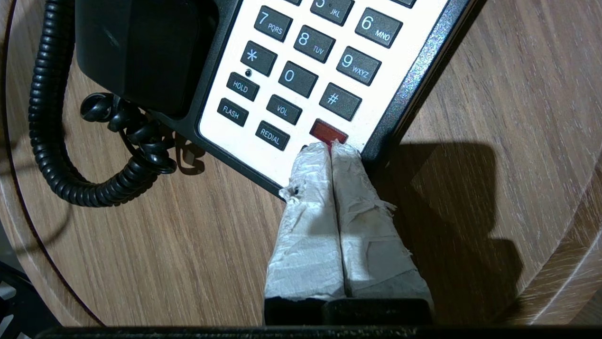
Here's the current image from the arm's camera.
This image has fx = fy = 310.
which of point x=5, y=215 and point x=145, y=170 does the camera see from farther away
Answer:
point x=5, y=215
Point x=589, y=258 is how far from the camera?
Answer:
12.6 centimetres
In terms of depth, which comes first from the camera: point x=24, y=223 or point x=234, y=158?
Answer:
point x=234, y=158
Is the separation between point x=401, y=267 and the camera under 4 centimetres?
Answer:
no
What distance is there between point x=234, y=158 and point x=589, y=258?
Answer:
16.1 centimetres
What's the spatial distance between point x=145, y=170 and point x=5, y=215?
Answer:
14.3 centimetres
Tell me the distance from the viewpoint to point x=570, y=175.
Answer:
13.2 centimetres
